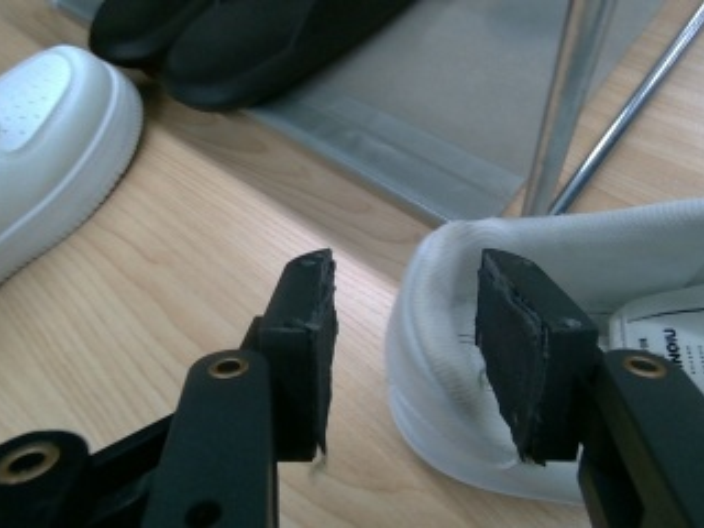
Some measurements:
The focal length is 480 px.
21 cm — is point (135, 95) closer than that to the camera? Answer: nope
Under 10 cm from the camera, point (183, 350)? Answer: nope
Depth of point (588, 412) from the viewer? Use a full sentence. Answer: The depth of point (588, 412) is 7.2 cm.
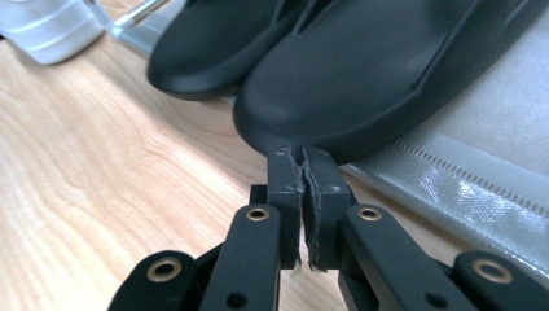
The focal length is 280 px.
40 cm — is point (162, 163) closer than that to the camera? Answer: yep
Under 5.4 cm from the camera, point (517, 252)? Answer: nope
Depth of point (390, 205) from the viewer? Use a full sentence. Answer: The depth of point (390, 205) is 13.4 cm.
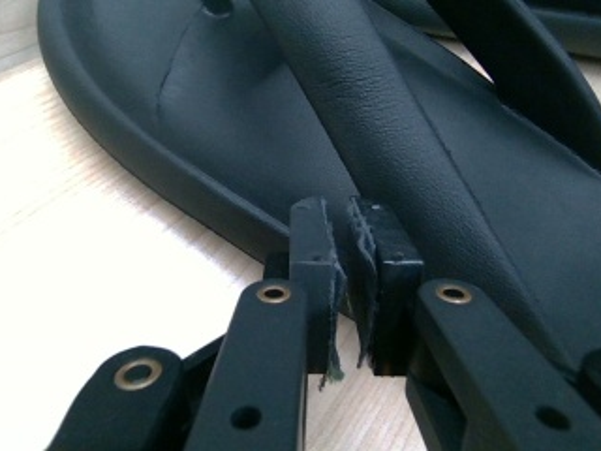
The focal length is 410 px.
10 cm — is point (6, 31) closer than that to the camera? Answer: nope
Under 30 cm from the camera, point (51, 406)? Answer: yep
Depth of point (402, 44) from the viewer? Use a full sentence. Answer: The depth of point (402, 44) is 18.5 cm.
